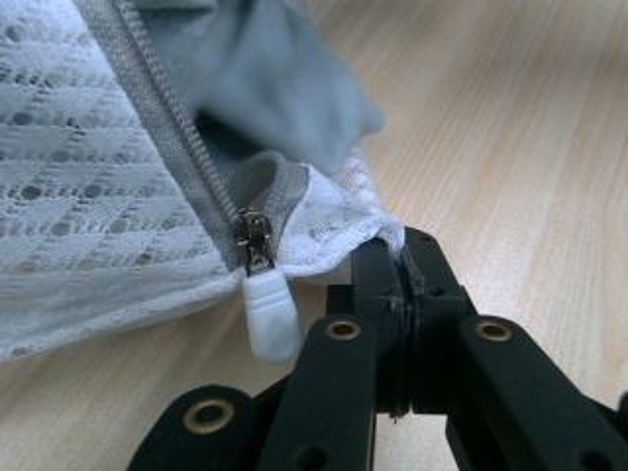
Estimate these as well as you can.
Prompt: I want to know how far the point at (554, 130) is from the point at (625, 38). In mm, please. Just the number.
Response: 84

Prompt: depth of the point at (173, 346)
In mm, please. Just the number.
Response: 113

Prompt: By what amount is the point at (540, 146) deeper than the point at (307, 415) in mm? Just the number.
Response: 107

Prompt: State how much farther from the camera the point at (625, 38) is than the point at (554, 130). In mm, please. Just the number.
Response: 31

